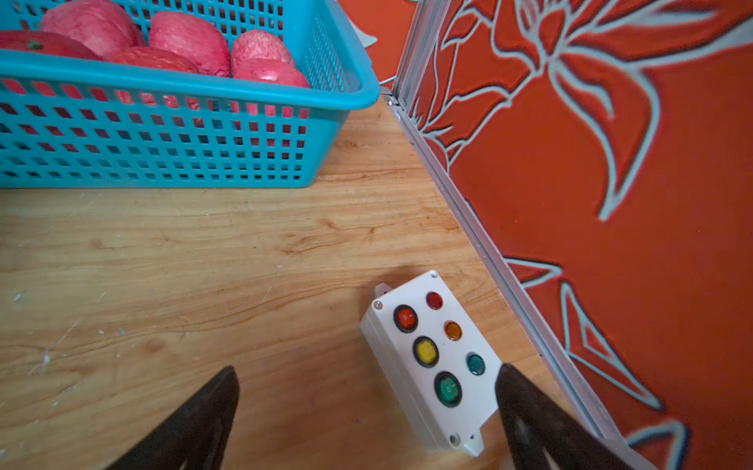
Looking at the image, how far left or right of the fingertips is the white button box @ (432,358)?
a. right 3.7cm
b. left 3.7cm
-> a
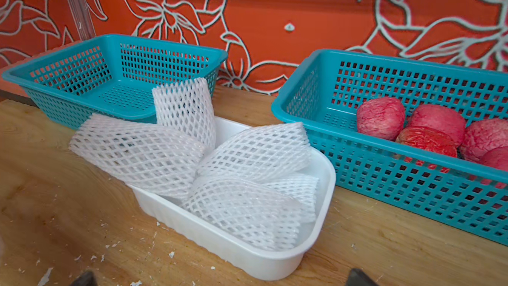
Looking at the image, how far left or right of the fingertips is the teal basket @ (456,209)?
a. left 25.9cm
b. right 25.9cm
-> b
